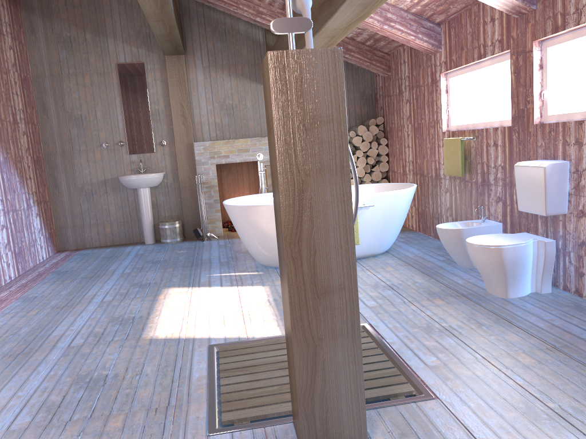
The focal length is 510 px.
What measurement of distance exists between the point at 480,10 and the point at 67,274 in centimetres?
476

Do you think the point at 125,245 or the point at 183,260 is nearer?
the point at 183,260

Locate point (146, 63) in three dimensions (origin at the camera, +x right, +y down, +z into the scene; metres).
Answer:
(-1.95, -2.09, 6.76)

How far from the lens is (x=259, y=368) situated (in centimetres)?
268

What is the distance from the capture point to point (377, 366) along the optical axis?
8.52 feet

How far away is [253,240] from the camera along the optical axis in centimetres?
476

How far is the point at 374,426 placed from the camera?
2.08 meters

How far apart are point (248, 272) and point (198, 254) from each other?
1.28m

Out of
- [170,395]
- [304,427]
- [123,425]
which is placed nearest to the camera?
[304,427]

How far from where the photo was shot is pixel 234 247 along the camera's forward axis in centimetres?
612

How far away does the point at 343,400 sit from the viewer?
6.21 ft

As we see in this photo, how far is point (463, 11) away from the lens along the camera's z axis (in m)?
4.52

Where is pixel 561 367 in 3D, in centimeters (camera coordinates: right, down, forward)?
(129, 71, 244)

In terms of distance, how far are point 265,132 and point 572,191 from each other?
450 centimetres

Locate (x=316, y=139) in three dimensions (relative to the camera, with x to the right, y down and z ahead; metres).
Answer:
(0.08, -0.28, 1.75)

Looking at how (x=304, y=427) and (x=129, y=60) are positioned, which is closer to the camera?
(x=304, y=427)

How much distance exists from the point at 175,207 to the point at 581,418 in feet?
19.2

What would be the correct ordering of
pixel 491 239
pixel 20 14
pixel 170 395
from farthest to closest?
1. pixel 20 14
2. pixel 491 239
3. pixel 170 395

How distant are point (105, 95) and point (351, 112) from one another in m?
3.37

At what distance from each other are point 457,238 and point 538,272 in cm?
79

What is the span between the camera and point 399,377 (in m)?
2.45

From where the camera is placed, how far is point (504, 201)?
4.19 m
